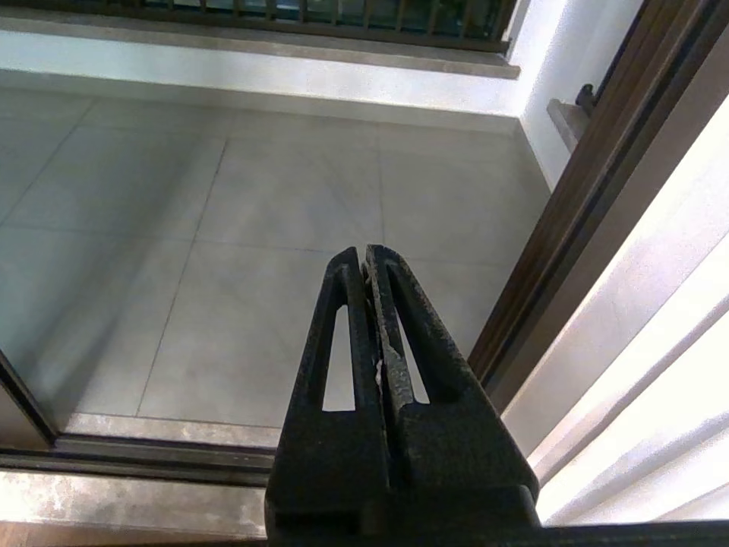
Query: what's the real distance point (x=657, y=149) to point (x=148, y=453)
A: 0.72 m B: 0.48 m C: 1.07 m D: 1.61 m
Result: C
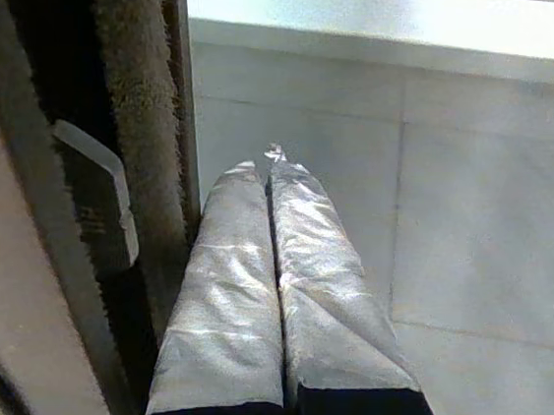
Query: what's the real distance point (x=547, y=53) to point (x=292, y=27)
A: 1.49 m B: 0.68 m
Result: B
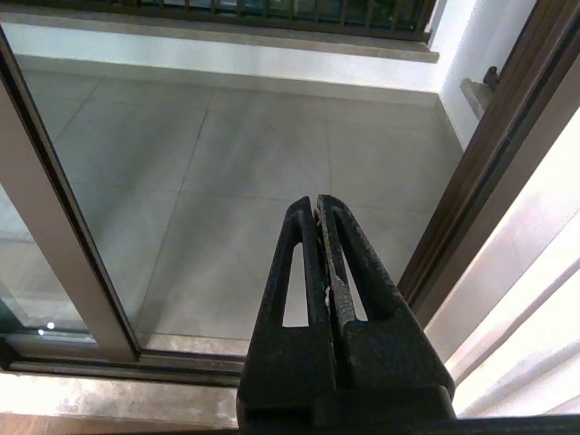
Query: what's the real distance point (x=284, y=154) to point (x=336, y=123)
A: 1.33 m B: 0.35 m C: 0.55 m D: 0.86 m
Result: B
